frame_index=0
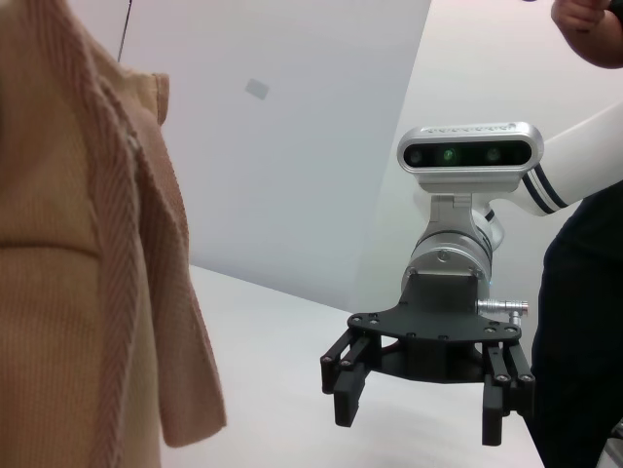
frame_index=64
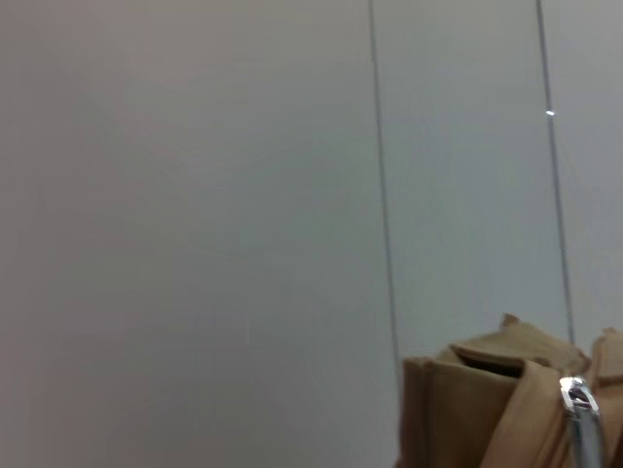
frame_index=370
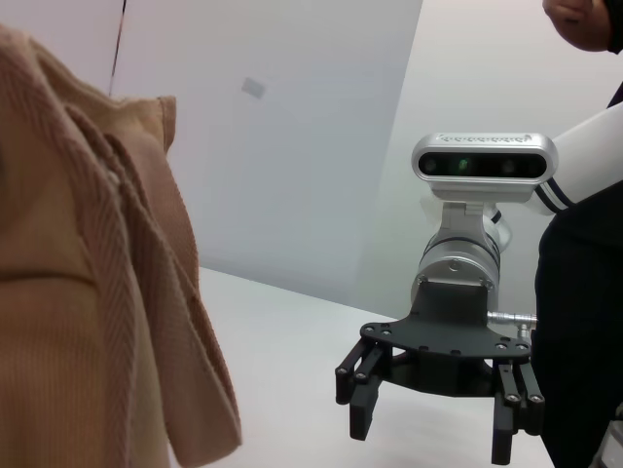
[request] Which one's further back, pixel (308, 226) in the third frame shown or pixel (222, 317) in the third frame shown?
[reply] Pixel (308, 226) in the third frame shown
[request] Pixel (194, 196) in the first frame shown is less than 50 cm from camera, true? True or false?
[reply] False
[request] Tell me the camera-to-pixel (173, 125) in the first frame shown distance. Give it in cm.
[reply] ~88.3 cm
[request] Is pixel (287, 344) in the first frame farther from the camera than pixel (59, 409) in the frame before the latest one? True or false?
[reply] True
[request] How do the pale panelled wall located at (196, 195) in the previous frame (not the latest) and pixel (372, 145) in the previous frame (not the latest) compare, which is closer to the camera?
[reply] The pale panelled wall located at (196, 195) in the previous frame (not the latest)
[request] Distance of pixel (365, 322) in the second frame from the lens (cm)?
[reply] ~57.5 cm
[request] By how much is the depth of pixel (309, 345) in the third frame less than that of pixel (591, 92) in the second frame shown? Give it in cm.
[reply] 16.3 cm
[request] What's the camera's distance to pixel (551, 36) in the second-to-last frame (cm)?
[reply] ~81.9 cm
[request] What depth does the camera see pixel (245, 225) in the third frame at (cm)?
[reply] ~92.5 cm
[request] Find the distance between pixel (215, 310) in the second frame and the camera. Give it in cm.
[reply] ~46.3 cm
